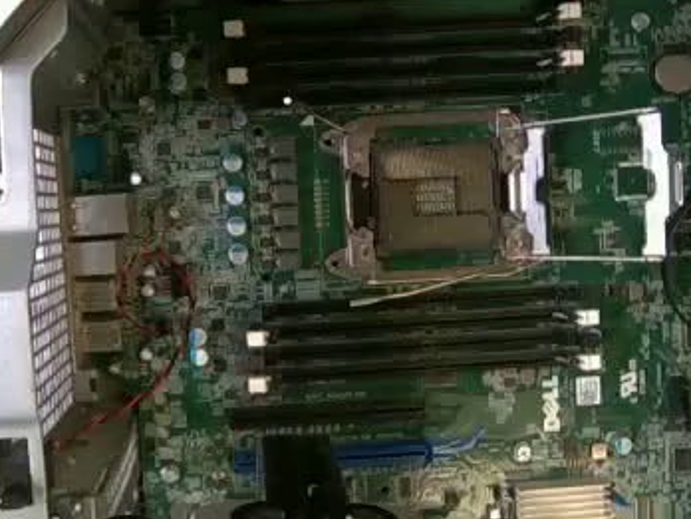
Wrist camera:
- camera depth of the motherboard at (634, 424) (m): 0.390
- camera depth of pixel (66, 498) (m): 0.224
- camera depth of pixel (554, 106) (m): 0.374
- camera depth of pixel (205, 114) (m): 0.350
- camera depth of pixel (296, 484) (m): 0.132
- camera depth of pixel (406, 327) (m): 0.367
